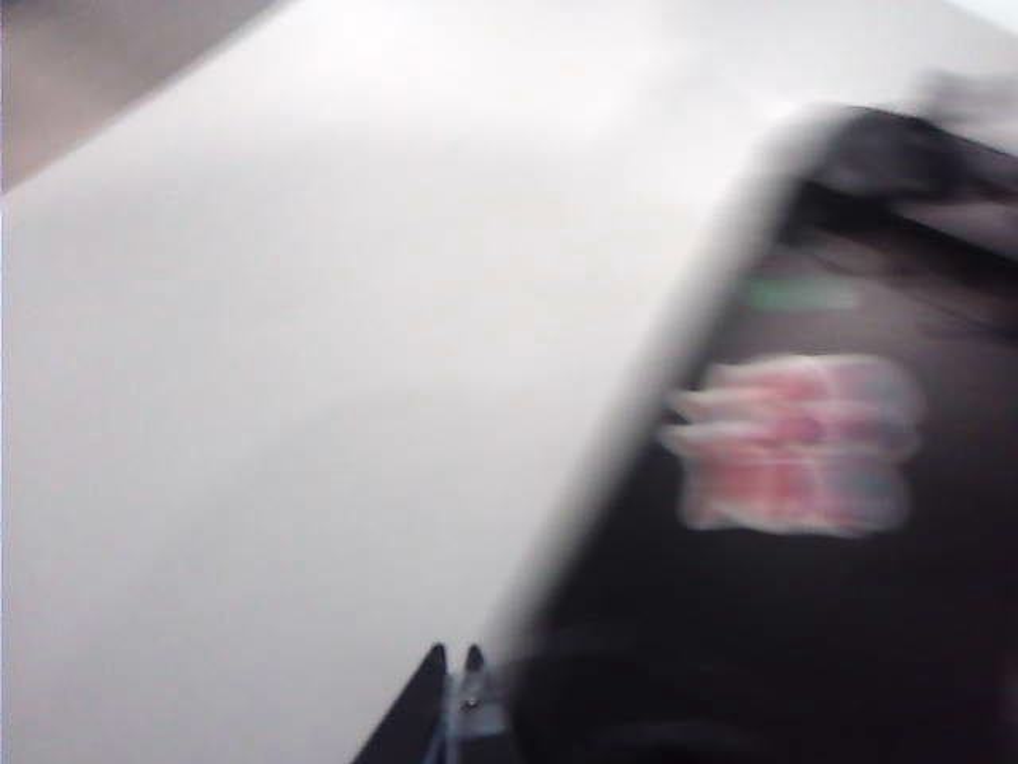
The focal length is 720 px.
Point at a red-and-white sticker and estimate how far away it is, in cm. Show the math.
Pixel: (792, 444)
Endpoints: (667, 445), (916, 445)
Span in pixels = 916 - 667 = 249 px
Physical span: about 5.5 cm
Distance = focal length * physical span / span in pixels = 720 * 5.5 / 249 = 15.9 cm
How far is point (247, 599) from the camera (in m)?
0.14
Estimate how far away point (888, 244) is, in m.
0.18
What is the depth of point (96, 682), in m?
0.12
